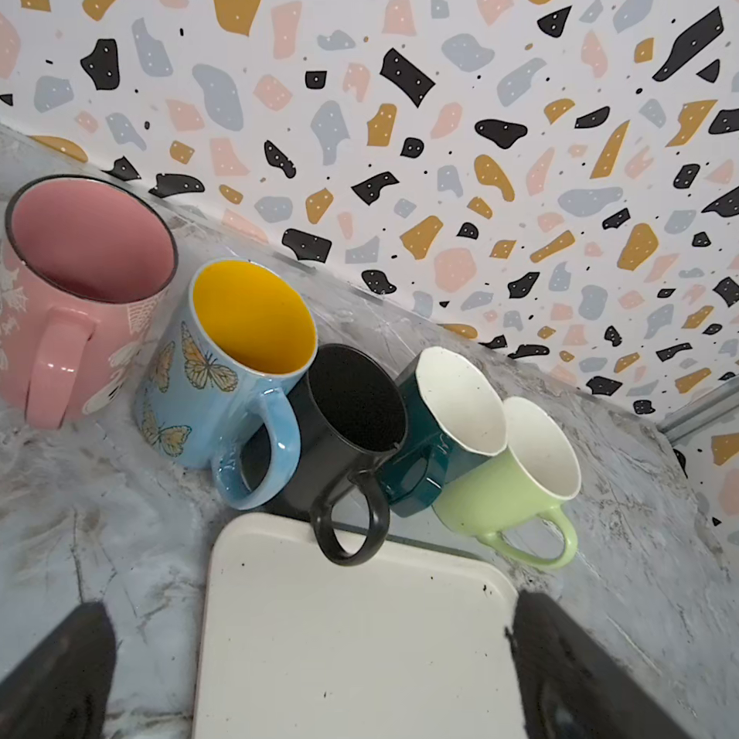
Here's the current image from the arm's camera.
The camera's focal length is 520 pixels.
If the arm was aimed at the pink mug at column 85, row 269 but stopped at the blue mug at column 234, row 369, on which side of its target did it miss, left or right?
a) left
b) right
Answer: b) right
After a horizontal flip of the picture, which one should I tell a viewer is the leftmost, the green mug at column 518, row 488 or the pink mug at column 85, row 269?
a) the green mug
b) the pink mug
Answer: a) the green mug
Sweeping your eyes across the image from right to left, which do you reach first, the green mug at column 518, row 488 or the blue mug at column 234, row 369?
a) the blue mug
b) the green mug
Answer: b) the green mug
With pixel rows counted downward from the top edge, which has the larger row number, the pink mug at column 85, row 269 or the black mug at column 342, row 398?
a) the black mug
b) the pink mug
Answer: a) the black mug
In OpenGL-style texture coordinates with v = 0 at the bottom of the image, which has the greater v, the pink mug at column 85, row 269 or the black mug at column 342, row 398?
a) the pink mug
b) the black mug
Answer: a) the pink mug
